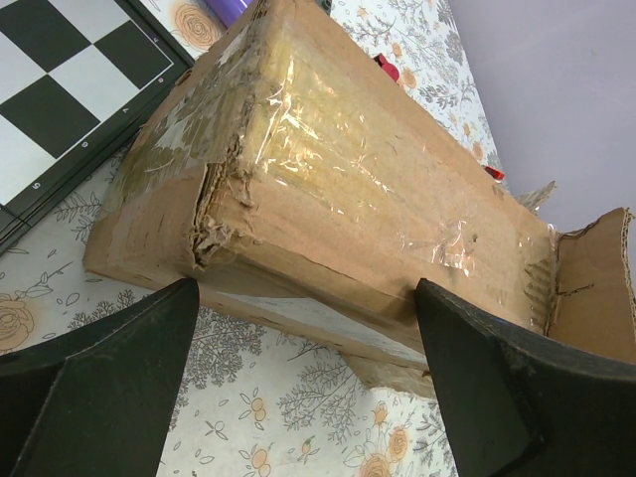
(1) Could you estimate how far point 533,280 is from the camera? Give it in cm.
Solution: 22.3
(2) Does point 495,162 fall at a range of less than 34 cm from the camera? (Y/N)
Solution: N
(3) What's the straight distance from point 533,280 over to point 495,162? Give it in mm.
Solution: 483
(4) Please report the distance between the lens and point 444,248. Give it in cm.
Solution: 16.3
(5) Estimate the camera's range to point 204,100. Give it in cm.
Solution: 13.9
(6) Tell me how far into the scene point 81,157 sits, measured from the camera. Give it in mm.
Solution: 219
